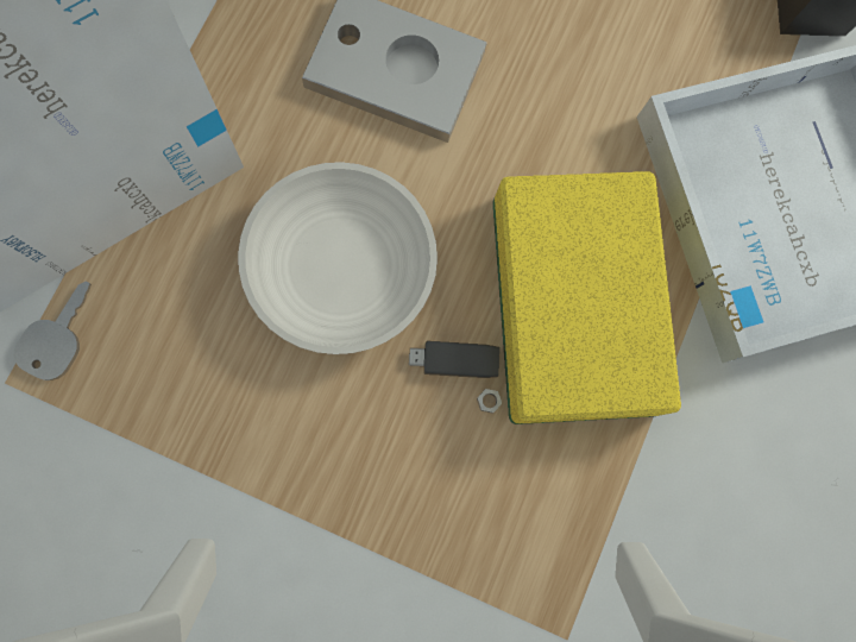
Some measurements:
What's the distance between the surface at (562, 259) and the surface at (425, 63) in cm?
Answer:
12.2
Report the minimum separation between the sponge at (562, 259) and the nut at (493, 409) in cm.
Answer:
0.3
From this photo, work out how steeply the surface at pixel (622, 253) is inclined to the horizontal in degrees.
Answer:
0
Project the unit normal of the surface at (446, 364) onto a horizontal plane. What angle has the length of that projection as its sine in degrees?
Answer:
0
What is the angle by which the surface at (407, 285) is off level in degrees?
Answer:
42
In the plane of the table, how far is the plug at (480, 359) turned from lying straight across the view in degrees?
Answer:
3
